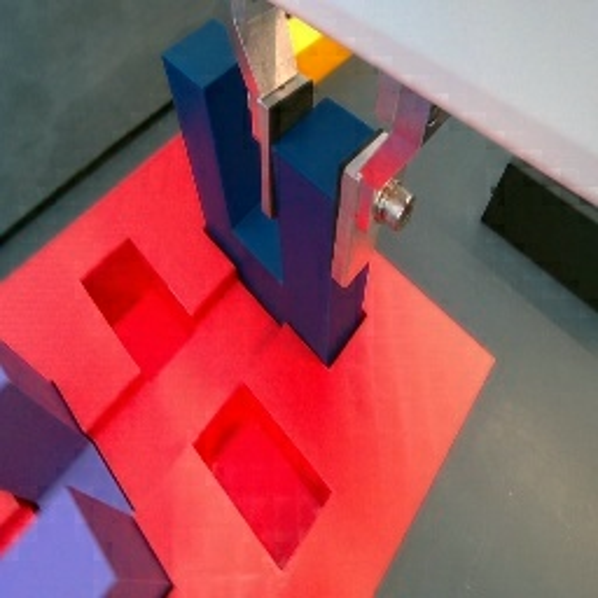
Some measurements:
Find the depth of pixel 162,190. (Unit: millimeters) Just the number.
Answer:
241
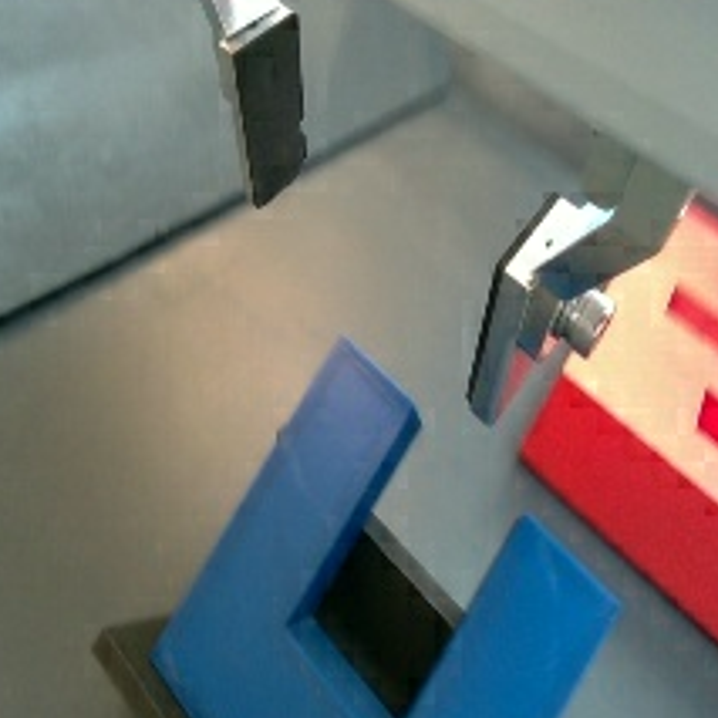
Find the depth of pixel 308,72. (Unit: millimeters) Just the number.
Answer:
411
